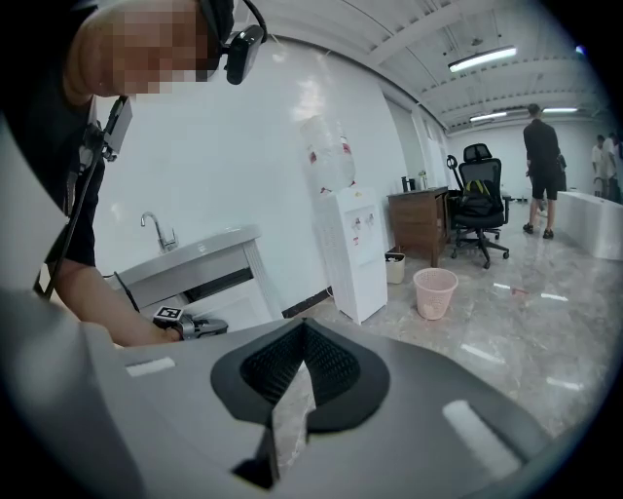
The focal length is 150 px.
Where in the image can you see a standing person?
(542, 167)

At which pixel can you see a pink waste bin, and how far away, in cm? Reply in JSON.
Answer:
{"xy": [435, 291], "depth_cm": 64.8}

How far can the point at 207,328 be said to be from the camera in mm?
300

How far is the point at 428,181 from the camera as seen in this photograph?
98.66 inches

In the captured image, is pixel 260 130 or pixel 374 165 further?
pixel 374 165

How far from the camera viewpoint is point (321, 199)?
2.774ft

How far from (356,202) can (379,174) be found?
1.07 m

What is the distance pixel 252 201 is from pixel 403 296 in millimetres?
1337

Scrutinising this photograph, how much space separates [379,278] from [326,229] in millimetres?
480

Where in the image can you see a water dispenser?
(349,248)

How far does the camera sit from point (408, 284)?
44.54 inches

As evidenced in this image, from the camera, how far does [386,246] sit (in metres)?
1.66

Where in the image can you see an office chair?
(481, 222)

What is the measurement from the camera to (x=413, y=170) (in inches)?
81.78

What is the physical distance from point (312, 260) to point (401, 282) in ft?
2.76

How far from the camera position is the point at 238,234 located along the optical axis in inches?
18.05

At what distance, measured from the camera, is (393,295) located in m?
1.06

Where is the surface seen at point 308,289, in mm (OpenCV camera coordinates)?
(2, 359, 1209)

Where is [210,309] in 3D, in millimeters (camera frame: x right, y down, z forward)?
(-265, 170, 341)

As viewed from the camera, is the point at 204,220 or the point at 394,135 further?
the point at 394,135

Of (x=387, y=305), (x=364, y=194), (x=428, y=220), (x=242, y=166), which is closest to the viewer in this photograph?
(x=364, y=194)
